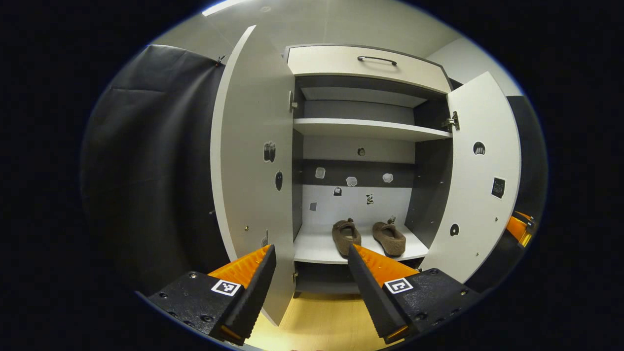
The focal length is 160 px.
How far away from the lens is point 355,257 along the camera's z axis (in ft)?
0.38

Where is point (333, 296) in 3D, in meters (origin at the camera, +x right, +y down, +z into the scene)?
(0.098, 0.605, 0.498)

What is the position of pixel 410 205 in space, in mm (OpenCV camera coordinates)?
(444, 153, 599)

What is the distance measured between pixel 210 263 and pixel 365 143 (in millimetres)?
966

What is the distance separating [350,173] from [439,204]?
1.256ft

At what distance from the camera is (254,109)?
0.19m

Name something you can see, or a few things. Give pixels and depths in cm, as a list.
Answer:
- shoe cabinet [363, 127]: 40.5 cm

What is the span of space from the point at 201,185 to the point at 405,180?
35.81 inches

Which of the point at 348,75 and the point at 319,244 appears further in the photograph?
the point at 319,244

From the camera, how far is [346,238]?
441 millimetres

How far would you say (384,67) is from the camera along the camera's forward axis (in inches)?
12.28

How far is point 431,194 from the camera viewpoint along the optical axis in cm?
44.5

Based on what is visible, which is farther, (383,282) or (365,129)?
(365,129)

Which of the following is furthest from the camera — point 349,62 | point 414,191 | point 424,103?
point 414,191

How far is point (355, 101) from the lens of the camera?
0.59 meters

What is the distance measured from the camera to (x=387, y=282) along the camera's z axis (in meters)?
0.06

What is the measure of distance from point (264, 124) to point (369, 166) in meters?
0.51

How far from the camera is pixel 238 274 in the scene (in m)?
0.08
